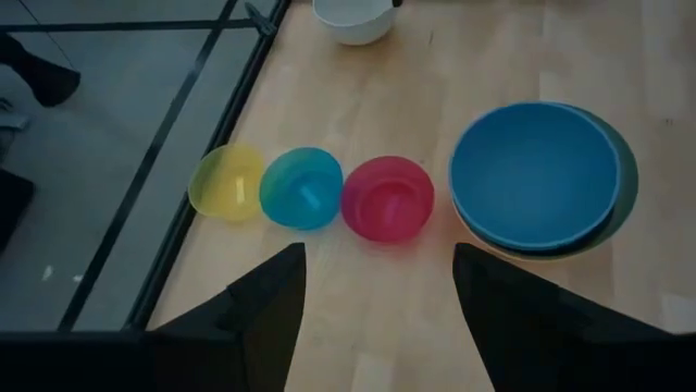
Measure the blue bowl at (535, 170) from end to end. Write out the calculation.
True size: about 15.4 cm
Endpoints: (534, 102), (534, 250)
Size in pixels = 250 - 102 = 148 px
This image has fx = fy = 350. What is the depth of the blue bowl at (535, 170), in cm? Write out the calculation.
Distance from the camera = focal length * true size / size in pixels = 350 * 15.4 / 148 = 36.4 cm
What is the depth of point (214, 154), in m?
0.540
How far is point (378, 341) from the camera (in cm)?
41.4
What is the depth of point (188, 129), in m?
1.669
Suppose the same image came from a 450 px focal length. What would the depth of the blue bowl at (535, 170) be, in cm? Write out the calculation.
Distance from the camera = focal length * true size / size in pixels = 450 * 15.4 / 148 = 46.8 cm
